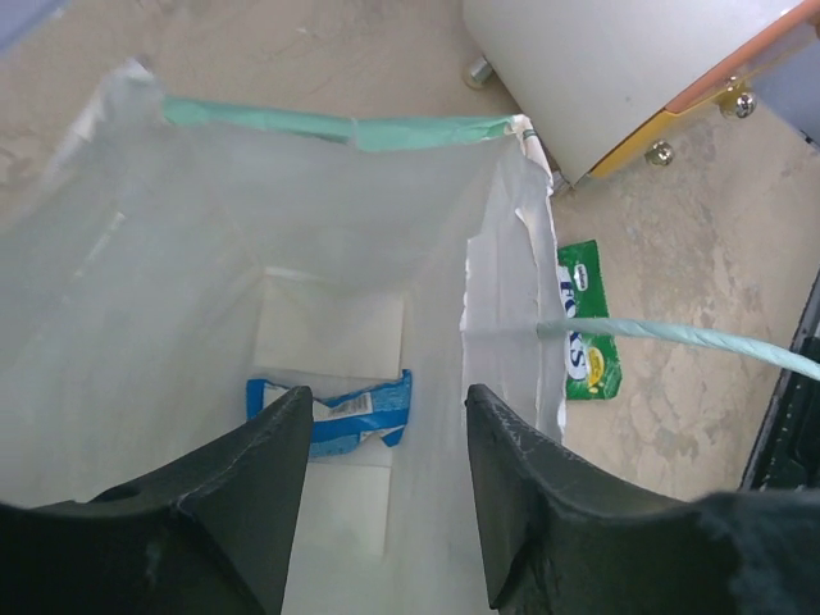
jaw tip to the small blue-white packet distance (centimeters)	20
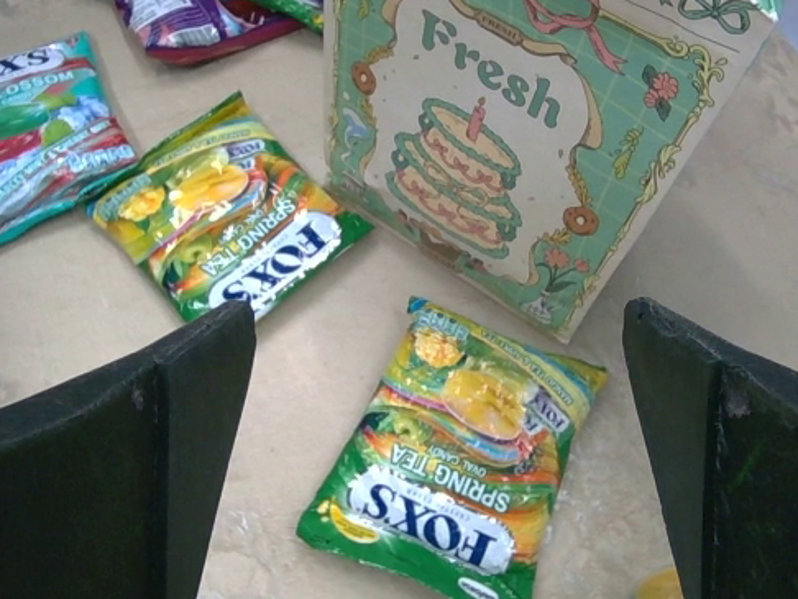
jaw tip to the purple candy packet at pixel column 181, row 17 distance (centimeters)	45
